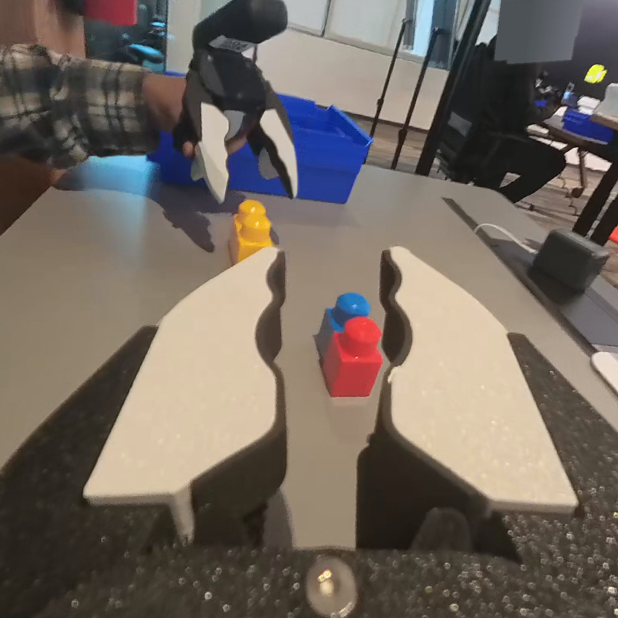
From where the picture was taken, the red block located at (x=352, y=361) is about 0.310 m away.
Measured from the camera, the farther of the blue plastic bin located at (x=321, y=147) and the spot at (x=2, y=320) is the blue plastic bin located at (x=321, y=147).
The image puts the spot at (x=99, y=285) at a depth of 0.381 m.
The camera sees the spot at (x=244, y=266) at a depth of 0.116 m.
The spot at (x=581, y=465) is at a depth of 0.066 m.
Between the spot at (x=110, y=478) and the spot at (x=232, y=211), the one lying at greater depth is the spot at (x=232, y=211).
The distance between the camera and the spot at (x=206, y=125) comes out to 0.402 m.
